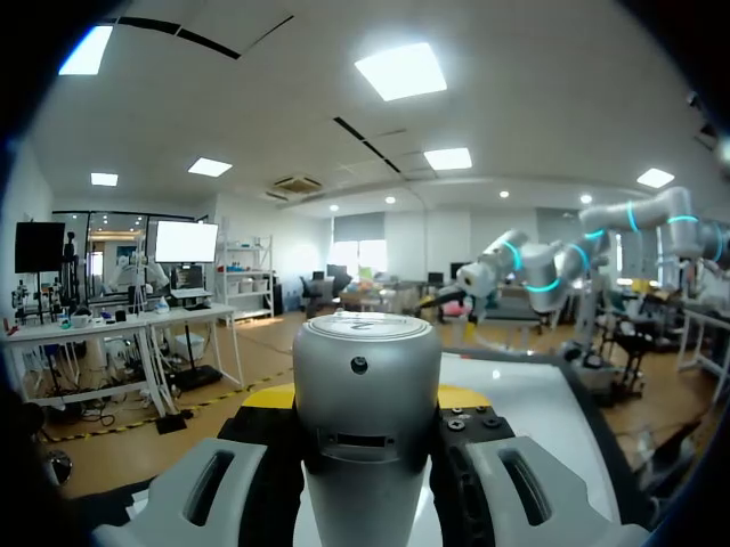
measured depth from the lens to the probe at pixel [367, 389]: 7 centimetres.
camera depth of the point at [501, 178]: 325 centimetres.
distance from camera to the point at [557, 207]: 387 centimetres.
